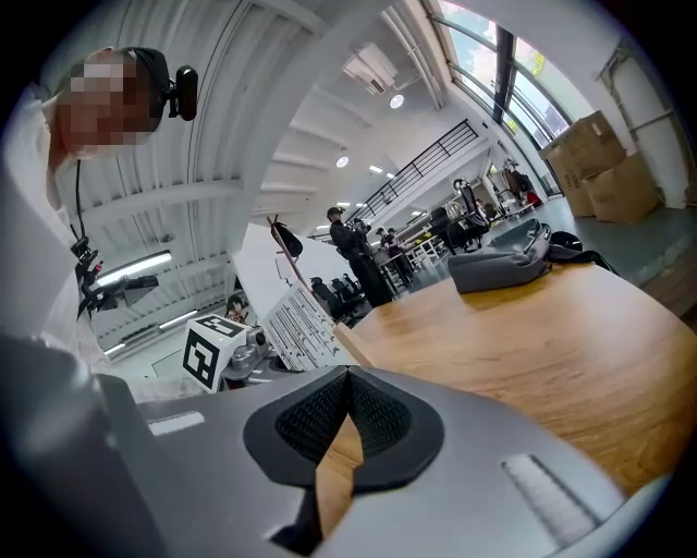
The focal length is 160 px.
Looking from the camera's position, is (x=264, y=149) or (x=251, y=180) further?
(x=251, y=180)

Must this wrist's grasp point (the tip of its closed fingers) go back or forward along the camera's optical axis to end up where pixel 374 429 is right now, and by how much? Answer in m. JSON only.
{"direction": "back", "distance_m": 0.036}

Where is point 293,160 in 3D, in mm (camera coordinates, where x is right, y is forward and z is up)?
(-1889, 4682, 4147)

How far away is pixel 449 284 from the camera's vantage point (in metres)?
0.692

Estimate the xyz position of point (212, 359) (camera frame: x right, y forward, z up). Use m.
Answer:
(-0.140, 0.132, -0.078)

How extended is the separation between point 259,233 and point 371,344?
3818 millimetres

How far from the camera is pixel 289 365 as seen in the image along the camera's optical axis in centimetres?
19.1

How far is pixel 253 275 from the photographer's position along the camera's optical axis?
2.955 m

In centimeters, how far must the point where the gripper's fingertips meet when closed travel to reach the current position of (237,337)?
14.0

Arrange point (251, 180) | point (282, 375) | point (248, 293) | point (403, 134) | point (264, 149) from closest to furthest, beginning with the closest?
point (282, 375), point (264, 149), point (251, 180), point (248, 293), point (403, 134)

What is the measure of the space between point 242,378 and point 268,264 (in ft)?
11.855

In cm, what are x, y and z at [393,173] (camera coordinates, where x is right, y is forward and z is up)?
(178.9, 581.4, 440.0)

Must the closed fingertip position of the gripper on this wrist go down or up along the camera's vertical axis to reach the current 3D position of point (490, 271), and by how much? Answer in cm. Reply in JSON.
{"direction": "up", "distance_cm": 8.5}

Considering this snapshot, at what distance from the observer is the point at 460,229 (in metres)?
1.938

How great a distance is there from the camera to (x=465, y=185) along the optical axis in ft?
5.690

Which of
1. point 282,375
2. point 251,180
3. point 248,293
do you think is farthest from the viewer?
point 248,293

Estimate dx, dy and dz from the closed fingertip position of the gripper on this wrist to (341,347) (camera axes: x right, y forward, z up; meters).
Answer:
(-0.002, 0.070, -0.018)

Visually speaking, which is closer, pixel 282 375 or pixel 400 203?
pixel 282 375

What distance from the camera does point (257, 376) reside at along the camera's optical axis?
147 mm

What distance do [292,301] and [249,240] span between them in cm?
372.7

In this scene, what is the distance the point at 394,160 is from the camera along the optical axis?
5.443 metres

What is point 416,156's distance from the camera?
486.4cm

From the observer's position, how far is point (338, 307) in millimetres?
2903

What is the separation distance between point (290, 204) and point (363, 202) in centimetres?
308.3

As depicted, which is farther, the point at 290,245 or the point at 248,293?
the point at 248,293

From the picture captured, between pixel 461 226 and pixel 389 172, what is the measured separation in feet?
17.806

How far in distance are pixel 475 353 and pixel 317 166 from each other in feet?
22.149
